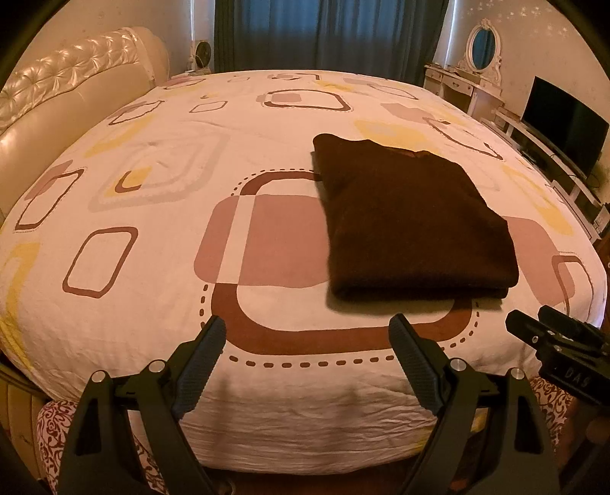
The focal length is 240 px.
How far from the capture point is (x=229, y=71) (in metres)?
2.05

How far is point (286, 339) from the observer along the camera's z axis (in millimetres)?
156

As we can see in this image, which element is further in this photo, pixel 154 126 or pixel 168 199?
pixel 154 126

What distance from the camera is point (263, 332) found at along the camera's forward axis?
158 mm

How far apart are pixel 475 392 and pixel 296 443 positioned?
0.392ft

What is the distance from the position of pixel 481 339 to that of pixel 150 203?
398 millimetres

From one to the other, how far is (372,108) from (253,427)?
2.384 feet

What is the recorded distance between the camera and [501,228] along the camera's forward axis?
17.3cm

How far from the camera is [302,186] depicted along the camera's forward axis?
27.1 centimetres

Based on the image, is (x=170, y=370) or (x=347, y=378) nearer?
(x=170, y=370)

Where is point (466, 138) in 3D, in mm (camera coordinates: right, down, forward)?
(474, -352, 514)

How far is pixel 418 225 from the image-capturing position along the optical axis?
190mm

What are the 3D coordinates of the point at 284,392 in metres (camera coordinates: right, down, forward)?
(-0.015, 0.089, 0.133)

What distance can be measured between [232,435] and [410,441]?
12.5 cm

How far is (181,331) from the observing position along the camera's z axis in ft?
0.49

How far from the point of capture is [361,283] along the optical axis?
0.17 meters

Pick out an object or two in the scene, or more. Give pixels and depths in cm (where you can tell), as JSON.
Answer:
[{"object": "patterned bed sheet", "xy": [152, 266], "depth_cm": 18.6}, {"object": "TV", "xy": [564, 129]}, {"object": "padded cream headboard", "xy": [68, 95]}, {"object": "oval mirror", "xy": [476, 64]}, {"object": "dark brown garment", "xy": [412, 217], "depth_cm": 19.6}]

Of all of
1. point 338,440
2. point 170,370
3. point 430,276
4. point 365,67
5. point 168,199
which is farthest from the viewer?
point 365,67
